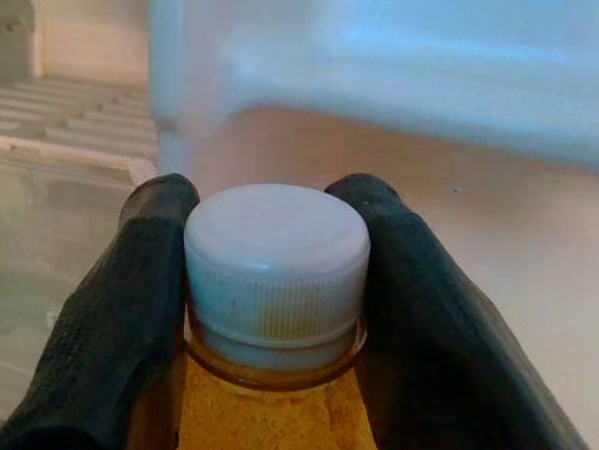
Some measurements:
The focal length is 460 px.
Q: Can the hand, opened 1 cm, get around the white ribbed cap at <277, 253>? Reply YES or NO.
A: NO
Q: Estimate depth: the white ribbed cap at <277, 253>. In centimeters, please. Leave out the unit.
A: 6.5
